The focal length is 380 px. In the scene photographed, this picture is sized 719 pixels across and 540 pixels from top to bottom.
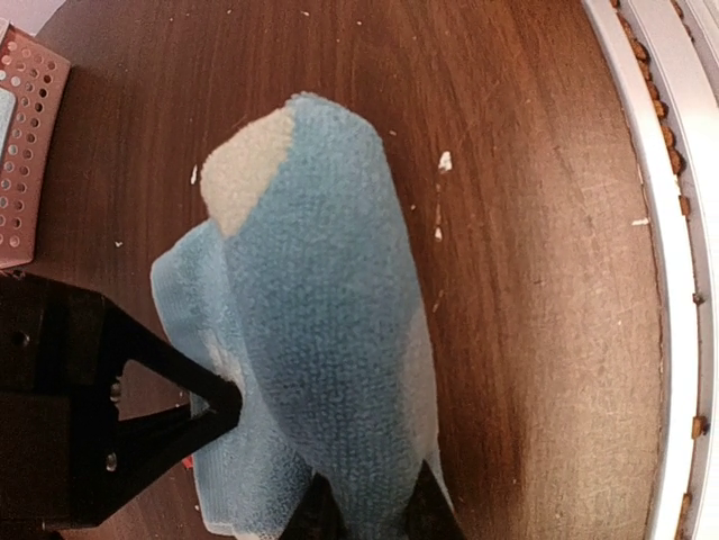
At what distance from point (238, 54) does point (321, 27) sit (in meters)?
0.047

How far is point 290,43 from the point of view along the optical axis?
0.488 ft

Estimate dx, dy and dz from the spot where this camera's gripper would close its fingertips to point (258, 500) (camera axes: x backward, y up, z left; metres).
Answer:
(-0.017, -0.021, 0.038)

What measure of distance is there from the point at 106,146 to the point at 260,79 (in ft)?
0.425

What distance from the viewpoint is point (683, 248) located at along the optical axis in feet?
0.308

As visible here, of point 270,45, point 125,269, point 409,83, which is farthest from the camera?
point 125,269

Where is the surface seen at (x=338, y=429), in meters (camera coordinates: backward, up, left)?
(-0.071, -0.029, 0.006)

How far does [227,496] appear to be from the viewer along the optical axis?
12.1cm

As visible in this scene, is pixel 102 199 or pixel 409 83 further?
pixel 102 199

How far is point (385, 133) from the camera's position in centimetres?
13.1

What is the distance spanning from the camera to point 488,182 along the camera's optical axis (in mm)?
118

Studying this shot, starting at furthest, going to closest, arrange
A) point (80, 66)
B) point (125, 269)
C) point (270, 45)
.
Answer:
point (80, 66) > point (125, 269) > point (270, 45)

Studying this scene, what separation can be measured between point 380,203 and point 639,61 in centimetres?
12.1

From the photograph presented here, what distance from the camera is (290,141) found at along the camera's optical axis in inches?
2.80

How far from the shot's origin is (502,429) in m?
0.112

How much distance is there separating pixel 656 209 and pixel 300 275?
0.113m

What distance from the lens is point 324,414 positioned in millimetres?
71

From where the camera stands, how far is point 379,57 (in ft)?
0.437

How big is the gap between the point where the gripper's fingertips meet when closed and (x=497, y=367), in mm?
52

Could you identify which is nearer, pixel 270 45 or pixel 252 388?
pixel 252 388

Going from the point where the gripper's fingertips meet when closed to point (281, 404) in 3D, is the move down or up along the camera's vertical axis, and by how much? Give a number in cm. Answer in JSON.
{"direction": "up", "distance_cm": 2.7}

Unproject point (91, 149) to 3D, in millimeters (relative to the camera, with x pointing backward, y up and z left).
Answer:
(-204, 92, 193)

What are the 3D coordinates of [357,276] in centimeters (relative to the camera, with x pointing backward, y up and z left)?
(-7.1, 0.1, 0.2)

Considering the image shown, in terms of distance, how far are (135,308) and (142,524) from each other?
13.8 centimetres

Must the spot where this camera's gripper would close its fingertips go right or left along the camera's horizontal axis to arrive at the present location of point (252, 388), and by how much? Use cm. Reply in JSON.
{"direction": "left", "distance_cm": 4.2}

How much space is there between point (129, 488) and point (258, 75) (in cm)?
17.2

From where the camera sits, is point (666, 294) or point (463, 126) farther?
point (463, 126)
